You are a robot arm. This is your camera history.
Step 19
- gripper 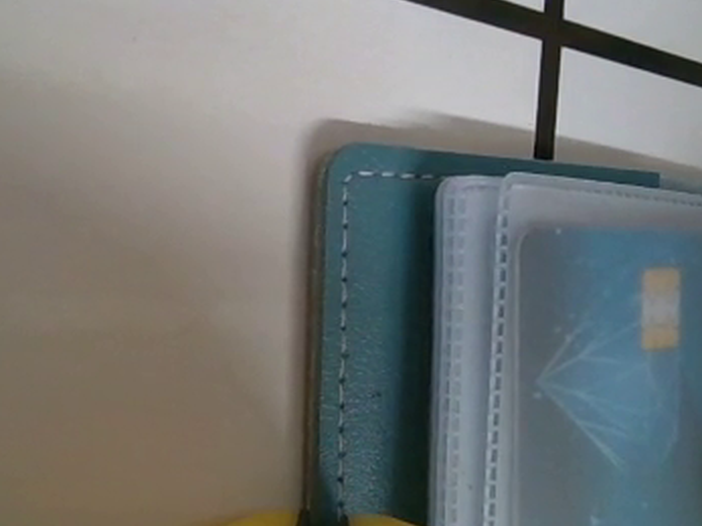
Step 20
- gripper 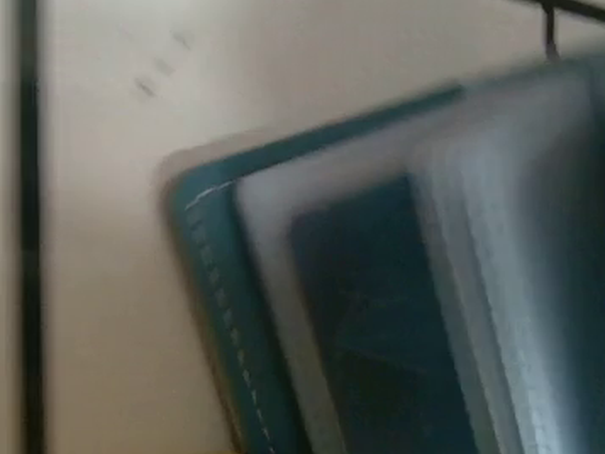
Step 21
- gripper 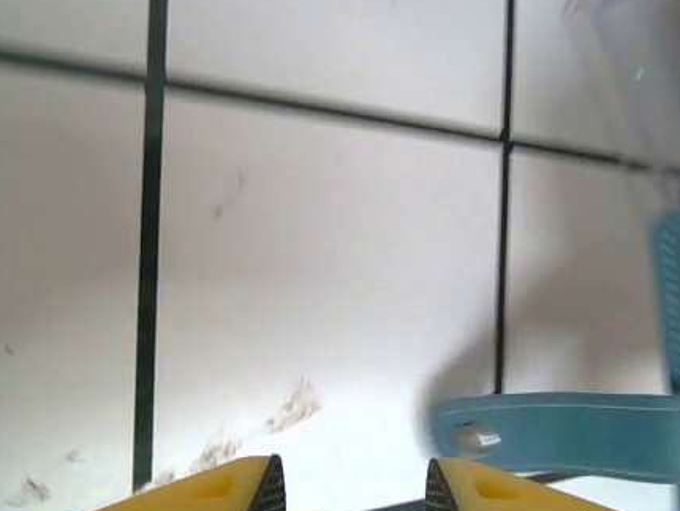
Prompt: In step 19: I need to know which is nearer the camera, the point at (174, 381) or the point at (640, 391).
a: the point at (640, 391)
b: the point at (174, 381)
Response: b: the point at (174, 381)

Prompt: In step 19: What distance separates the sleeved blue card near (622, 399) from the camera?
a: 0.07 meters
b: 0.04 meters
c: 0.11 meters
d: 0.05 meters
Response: c: 0.11 meters

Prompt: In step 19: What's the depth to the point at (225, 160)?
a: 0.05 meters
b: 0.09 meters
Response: b: 0.09 meters

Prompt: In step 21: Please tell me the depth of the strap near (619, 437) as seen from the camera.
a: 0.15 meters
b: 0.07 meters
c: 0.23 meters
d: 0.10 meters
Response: a: 0.15 meters

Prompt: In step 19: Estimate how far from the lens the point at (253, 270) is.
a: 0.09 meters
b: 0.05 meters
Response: a: 0.09 meters

